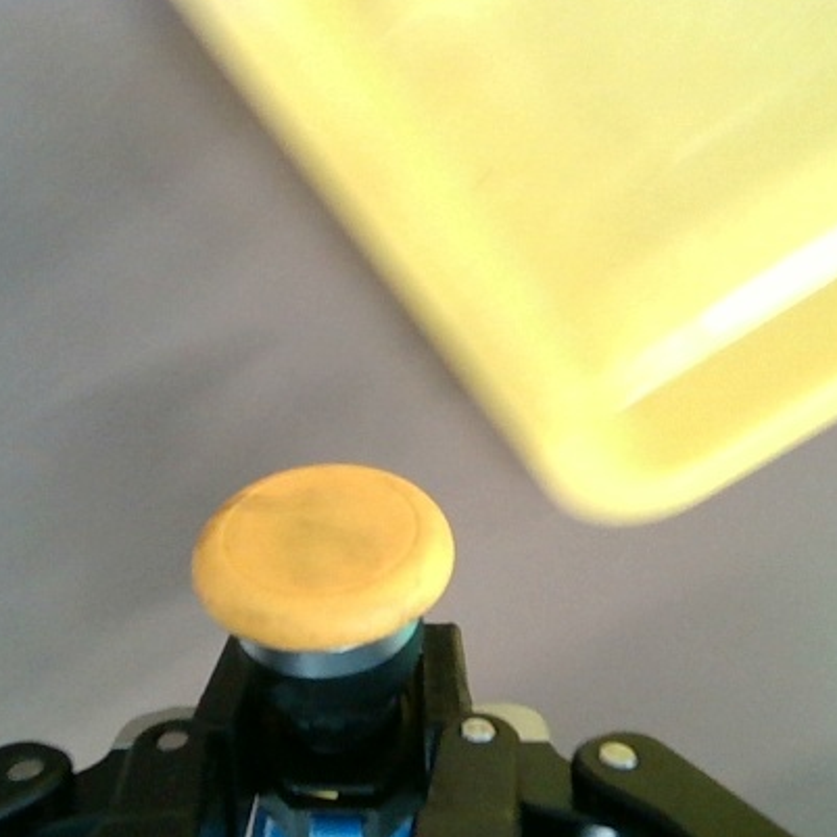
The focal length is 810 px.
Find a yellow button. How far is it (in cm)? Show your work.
Location: (324, 556)
Opposite edges: (195, 557), (451, 557)
Span in the image = 451 - 195 = 256 px
Actual span: about 3.8 cm
Distance = focal length * actual span / span in the image = 810 * 3.8 / 256 = 12.0 cm
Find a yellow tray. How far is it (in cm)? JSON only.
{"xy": [691, 149], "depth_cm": 21.5}
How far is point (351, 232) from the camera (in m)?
0.208
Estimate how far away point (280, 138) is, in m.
0.192
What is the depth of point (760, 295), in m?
0.246
